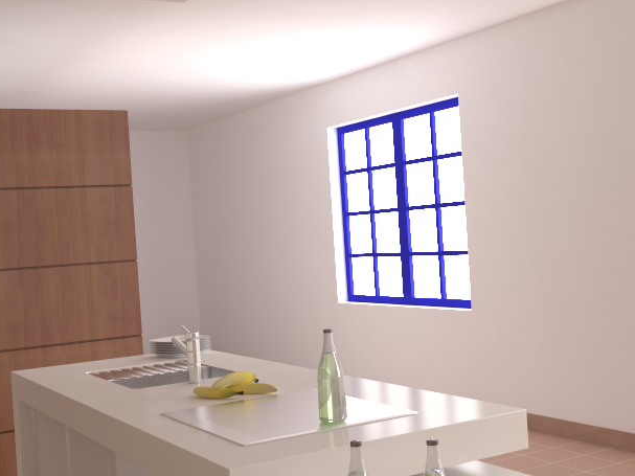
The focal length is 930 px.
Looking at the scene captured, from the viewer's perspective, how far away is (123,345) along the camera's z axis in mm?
4922

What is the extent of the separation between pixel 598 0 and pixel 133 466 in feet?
11.8

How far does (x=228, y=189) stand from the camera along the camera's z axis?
932cm

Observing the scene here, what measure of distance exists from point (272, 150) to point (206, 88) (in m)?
1.17

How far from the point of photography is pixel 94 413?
2773 mm

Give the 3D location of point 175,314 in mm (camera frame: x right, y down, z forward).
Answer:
(-1534, 824, 10053)

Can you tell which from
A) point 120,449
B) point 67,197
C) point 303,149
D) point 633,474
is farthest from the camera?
point 303,149

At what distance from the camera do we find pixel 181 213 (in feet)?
33.2

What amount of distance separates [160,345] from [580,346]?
2.54 m

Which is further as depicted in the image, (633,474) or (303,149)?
(303,149)

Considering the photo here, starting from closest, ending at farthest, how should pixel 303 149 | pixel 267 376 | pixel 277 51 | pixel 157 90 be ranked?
1. pixel 267 376
2. pixel 277 51
3. pixel 157 90
4. pixel 303 149

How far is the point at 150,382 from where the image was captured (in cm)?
347

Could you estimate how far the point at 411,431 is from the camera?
7.11 ft

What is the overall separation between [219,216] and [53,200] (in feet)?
15.8

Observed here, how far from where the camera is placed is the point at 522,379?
569cm

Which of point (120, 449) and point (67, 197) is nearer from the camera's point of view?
point (120, 449)

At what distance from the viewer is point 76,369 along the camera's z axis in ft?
12.2

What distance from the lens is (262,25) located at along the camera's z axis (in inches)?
211

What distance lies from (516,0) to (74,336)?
2.98m

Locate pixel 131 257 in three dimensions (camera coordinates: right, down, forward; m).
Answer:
(-0.99, 0.11, 4.96)

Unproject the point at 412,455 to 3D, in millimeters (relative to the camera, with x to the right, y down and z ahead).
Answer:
(222, 508, 2157)

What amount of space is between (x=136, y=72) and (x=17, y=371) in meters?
3.29

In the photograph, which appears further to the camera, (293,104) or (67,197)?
(293,104)
